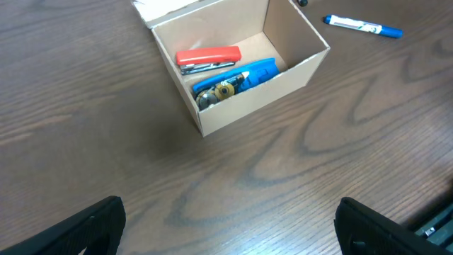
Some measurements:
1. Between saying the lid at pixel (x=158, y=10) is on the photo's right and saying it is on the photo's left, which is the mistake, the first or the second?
the first
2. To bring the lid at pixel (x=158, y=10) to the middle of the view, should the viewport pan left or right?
left
